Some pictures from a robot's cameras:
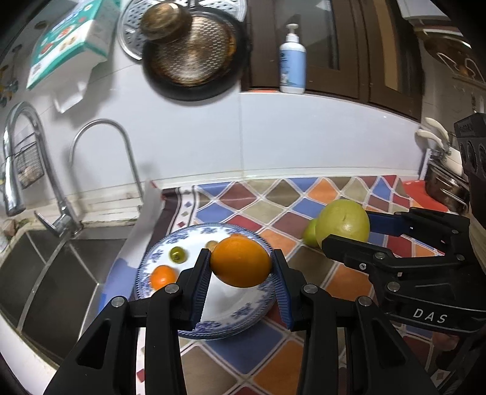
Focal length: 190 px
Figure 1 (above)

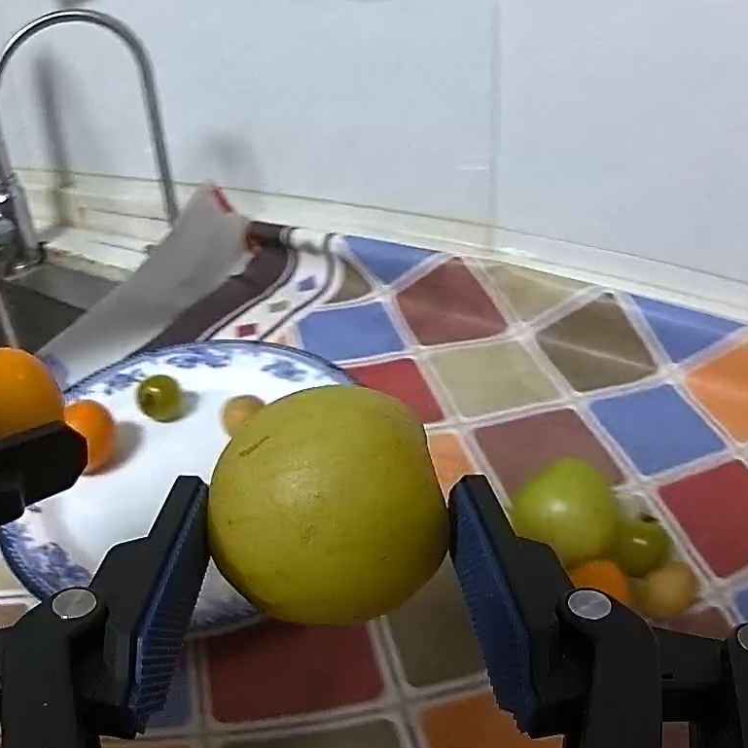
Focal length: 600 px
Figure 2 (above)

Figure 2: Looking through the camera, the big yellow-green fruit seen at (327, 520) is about 99 mm away.
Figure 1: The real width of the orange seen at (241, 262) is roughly 39 mm.
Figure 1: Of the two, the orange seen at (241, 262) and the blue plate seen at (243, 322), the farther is the blue plate.
